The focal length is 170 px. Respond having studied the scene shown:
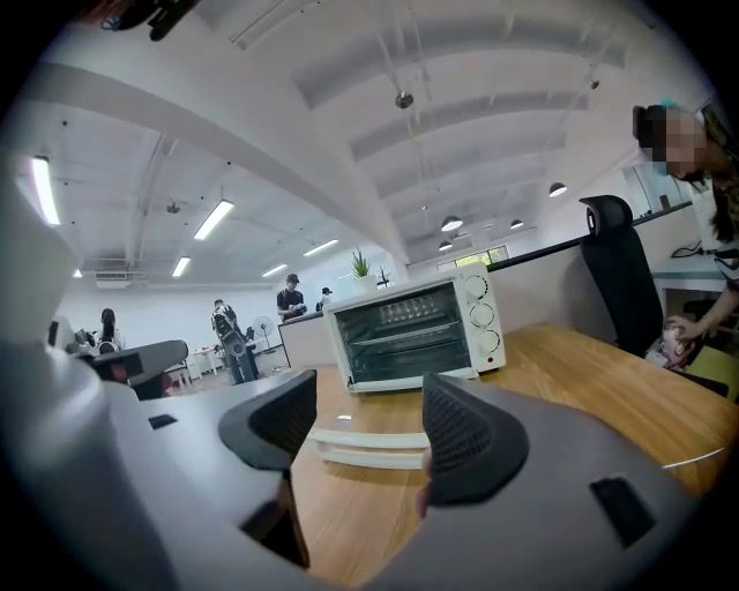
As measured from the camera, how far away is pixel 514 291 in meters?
0.528

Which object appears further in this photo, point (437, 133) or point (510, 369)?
point (437, 133)

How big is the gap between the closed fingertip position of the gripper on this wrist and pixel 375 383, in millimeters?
376

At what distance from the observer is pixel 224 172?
6.689 feet

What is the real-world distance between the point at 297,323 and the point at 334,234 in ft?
16.765

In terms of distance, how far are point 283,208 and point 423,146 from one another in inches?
130.91

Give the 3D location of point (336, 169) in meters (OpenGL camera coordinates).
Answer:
(-0.456, 1.612, -2.046)

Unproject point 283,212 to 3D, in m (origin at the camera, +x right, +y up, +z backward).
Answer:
(-2.131, 1.877, -3.820)

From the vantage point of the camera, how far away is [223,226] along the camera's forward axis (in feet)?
10.925

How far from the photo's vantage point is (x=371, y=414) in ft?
1.113

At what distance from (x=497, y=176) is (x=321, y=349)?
5909 millimetres

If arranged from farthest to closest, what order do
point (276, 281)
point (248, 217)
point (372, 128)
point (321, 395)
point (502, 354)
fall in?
point (276, 281) > point (248, 217) > point (372, 128) > point (321, 395) > point (502, 354)

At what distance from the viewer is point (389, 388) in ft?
1.303

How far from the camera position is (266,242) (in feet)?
15.876

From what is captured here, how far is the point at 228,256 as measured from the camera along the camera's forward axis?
4.689 metres

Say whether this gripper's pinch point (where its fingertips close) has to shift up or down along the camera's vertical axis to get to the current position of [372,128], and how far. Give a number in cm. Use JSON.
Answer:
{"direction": "up", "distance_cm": 272.1}

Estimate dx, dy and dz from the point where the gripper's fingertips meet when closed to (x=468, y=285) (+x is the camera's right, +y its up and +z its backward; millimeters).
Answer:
(214, 62, -237)

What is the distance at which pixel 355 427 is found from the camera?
0.304 metres

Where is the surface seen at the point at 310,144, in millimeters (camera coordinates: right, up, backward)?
(-645, 1541, -1491)

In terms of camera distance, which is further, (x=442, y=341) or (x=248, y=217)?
(x=248, y=217)

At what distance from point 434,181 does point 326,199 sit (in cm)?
357.9

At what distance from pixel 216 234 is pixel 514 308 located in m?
5.533

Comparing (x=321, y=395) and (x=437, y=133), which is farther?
(x=437, y=133)

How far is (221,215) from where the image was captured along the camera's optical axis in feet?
6.470

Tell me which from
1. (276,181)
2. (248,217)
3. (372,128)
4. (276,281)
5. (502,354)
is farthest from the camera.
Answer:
(276,281)

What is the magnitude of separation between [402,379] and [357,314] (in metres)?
0.250

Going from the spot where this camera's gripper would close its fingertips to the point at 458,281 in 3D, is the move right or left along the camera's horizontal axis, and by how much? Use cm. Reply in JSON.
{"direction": "right", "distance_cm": 19.7}
